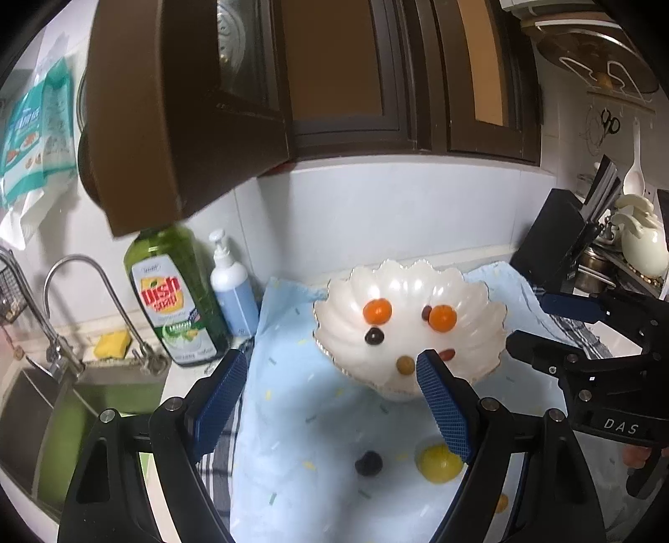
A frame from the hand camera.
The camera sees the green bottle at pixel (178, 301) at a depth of 29.9 centimetres.
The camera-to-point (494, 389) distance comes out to 27.5 centimetres.
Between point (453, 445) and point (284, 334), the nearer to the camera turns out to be point (453, 445).
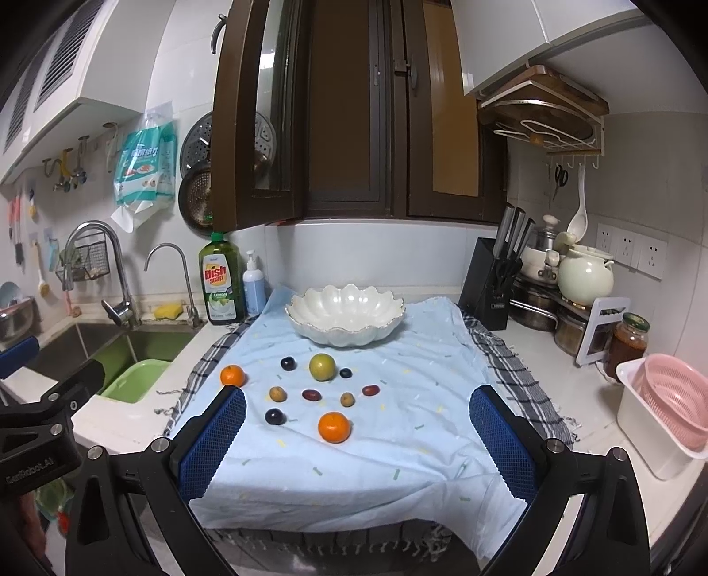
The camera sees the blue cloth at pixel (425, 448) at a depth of 32.3 centimetres.
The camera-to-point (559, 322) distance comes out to 56.5 centimetres.
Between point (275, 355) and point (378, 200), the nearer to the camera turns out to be point (275, 355).
